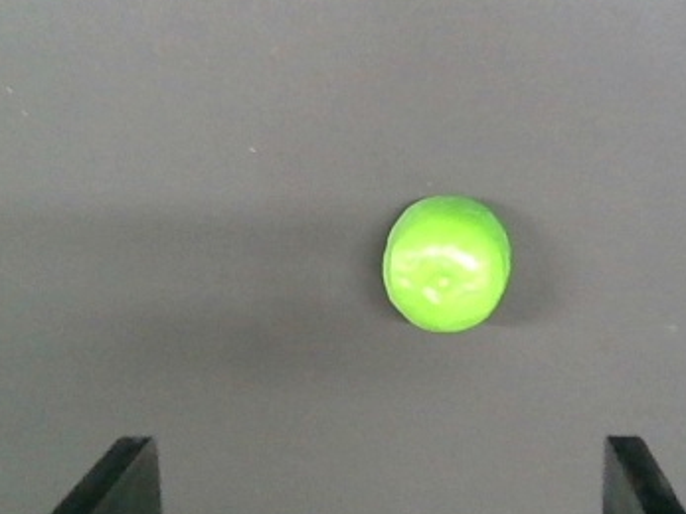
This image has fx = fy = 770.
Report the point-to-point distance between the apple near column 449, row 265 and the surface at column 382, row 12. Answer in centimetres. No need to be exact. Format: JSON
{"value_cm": 16}
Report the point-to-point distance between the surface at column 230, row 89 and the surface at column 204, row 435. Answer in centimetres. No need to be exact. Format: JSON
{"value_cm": 24}
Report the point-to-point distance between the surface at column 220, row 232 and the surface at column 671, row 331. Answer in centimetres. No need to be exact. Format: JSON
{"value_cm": 30}
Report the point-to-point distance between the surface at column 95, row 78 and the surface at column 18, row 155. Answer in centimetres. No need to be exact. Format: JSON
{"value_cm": 8}
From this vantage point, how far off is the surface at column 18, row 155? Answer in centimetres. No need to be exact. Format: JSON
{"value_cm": 52}
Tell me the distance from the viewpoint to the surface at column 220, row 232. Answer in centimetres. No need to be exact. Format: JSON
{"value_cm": 51}
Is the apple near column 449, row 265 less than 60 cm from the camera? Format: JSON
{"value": true}
